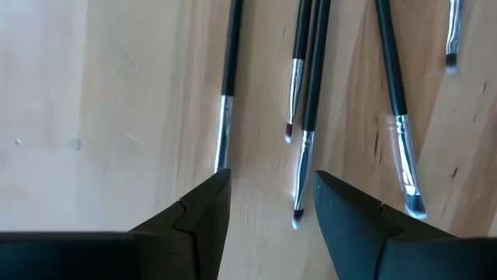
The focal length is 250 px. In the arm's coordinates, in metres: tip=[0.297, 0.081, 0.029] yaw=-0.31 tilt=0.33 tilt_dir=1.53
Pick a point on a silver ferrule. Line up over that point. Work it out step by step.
Silver ferrule: at (307, 136)
Going straight down, the gripper lands at: (273, 178)
Error right in the image ≈ 0.017 m
Error up in the image ≈ 0.021 m
Image right, in the arm's axes = (cos(yaw), sin(yaw)) = (cos(-0.31), sin(-0.31)) = (0.952, -0.305)
Image up, in the arm's axes = (-sin(yaw), cos(yaw)) = (0.305, 0.952)
Move = error right × image right + error up × image up = 0.017 × (0.952, -0.305) + 0.021 × (0.305, 0.952) = (0.023, 0.015) m
Goal = tip + move = (0.297, 0.081) + (0.023, 0.015) = (0.320, 0.096) m
Length of the move = √(0.023² + 0.015²) = 0.027 m
Already lined up (within 0.02 m)? 0.027 ≥ 0.02, so no
